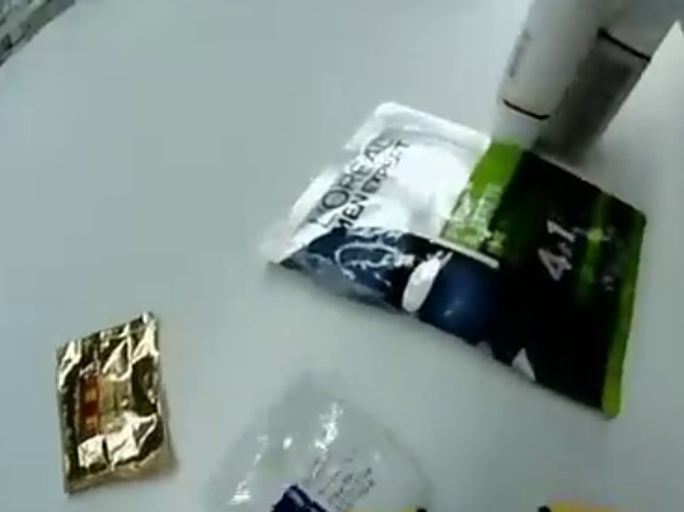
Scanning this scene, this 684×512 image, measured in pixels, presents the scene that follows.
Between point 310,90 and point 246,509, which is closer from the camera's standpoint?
point 246,509

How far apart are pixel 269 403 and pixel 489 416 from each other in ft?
0.260

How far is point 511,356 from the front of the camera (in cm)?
13.2

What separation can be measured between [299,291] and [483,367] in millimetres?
77

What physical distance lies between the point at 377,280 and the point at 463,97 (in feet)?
0.459

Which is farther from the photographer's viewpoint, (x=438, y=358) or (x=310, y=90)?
(x=310, y=90)

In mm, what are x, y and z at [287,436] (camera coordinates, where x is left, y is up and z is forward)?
(21, -60, 126)

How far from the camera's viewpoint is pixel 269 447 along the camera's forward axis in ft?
0.407

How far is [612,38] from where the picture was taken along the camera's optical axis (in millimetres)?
126

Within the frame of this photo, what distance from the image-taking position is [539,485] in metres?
0.107

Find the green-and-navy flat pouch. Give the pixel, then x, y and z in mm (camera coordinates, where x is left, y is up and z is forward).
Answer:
[470, 248], at (-53, 4, 158)

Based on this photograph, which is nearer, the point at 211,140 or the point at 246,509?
the point at 246,509

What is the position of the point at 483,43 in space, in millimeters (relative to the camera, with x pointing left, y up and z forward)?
(-94, 174, 269)

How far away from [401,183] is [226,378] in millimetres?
112

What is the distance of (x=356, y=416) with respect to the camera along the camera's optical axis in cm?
12.8

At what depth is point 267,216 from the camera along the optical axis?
0.579ft

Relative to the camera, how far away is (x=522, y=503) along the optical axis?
10.5cm

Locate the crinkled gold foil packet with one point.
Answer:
(116, 403)

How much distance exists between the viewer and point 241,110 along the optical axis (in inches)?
8.78
